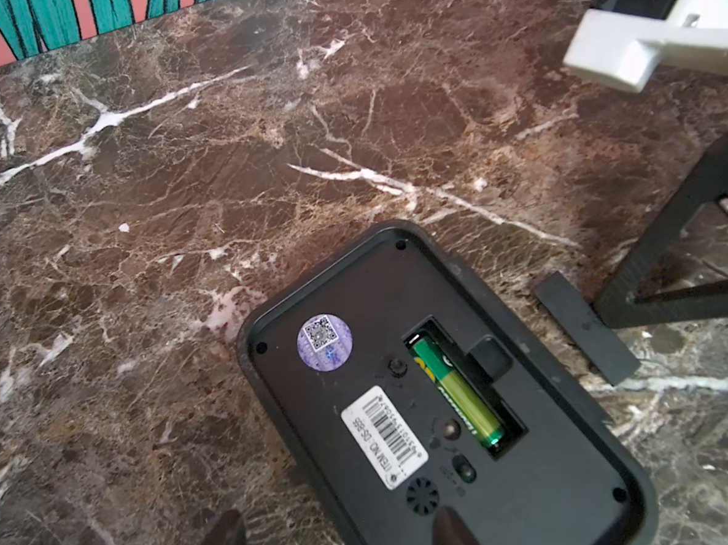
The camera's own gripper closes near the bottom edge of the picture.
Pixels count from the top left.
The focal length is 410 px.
Measured sideways from the fingers, the position of the battery at 456,394 is 5 cm to the right.
Aligning the TCP with the face-down alarm at 539,492 requires a shift to the right.
In this image, the loose cover at 585,327 sits on the gripper's right.
In the pointing direction, the distance still to close between the jaws and the loose cover at 585,327 is 11 cm.
Seen from the camera, the face-down alarm at 539,492 lies at a depth of 15 cm.
